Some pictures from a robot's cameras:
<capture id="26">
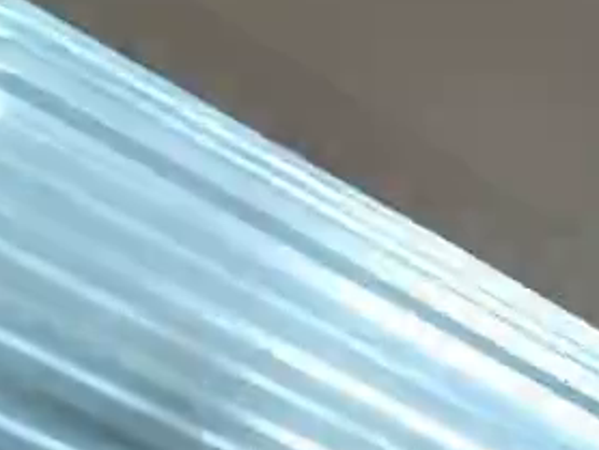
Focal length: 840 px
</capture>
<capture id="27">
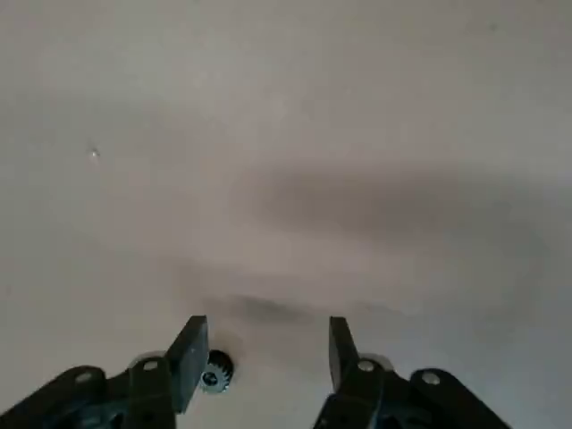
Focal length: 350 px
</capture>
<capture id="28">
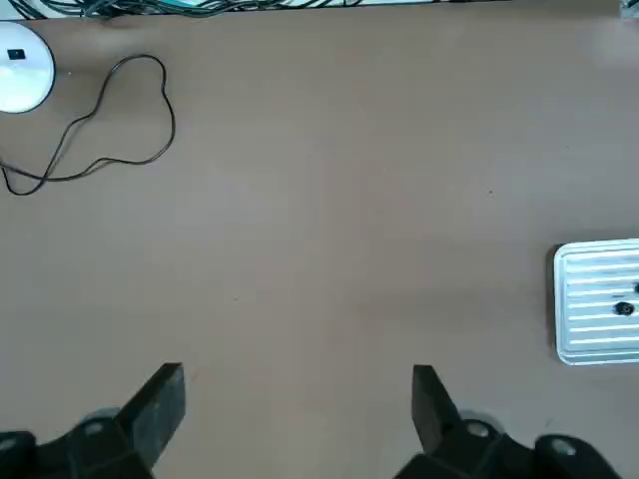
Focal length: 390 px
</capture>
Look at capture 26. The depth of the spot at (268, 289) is 20.9 centimeters.
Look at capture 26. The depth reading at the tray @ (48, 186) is 20.2 centimeters.
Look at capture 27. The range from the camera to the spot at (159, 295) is 19.8 centimeters.
